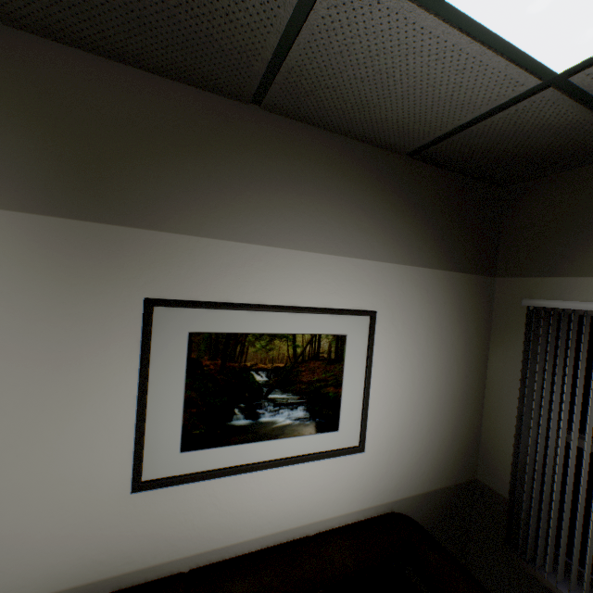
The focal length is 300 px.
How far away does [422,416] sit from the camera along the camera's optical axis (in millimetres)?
2088

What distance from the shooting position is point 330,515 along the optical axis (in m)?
1.83

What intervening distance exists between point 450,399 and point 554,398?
1.95 ft

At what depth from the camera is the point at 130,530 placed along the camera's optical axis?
4.54 ft

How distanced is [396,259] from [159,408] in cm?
159

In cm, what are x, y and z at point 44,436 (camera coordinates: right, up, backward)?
(-105, -59, -124)

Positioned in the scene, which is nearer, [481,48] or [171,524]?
[481,48]

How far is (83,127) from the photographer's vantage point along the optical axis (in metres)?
1.23

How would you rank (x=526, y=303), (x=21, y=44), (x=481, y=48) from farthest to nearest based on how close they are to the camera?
1. (x=526, y=303)
2. (x=21, y=44)
3. (x=481, y=48)

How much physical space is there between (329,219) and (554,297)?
1604 mm

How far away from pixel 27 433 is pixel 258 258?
4.01 ft

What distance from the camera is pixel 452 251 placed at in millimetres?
2119

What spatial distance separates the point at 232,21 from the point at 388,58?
1.92ft

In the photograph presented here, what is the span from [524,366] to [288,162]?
2065mm

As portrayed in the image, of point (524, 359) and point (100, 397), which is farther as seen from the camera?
point (524, 359)

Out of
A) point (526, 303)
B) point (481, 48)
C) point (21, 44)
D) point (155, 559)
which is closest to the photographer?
point (481, 48)

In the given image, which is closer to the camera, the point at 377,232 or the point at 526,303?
the point at 377,232

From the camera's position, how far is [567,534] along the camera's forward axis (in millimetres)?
1796

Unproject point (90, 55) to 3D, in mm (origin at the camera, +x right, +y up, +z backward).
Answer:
(-853, 998, -1227)

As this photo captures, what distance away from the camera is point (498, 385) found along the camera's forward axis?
7.38 feet

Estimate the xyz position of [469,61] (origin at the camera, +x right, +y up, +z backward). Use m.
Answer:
(0.65, 0.88, -1.11)

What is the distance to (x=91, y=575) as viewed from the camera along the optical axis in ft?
4.37

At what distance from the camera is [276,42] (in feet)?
3.59
